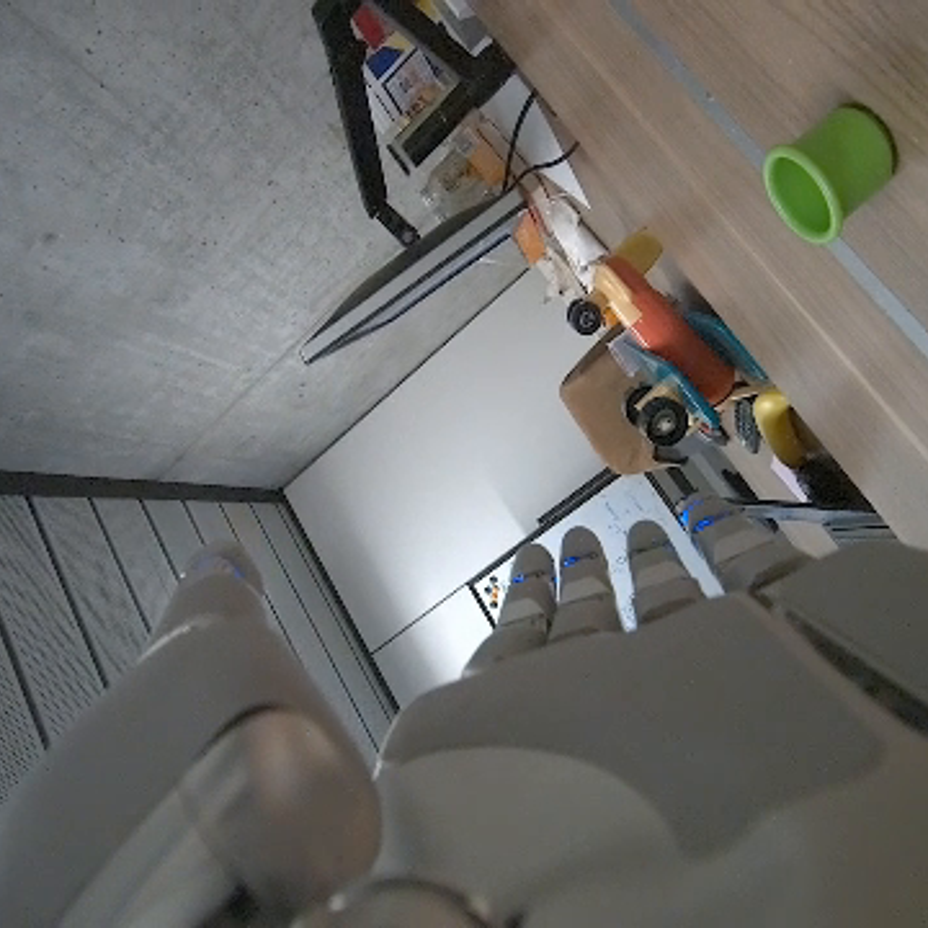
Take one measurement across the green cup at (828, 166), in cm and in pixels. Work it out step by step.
True span ≈ 4.1 cm
Edge pixels: (799, 137), (865, 203)
Apparent span = √((865 - 799)² + (203 - 137)²) = 93 px
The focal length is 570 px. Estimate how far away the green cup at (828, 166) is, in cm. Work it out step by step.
Depth = focal length · true span / apparent span = 570 · 4.1 / 93 = 25.1 cm
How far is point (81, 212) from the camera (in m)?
1.195
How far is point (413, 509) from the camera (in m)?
2.622
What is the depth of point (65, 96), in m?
1.010
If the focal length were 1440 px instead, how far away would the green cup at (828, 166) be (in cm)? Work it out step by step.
Depth = focal length · true span / apparent span = 1440 · 4.1 / 93 = 63.5 cm
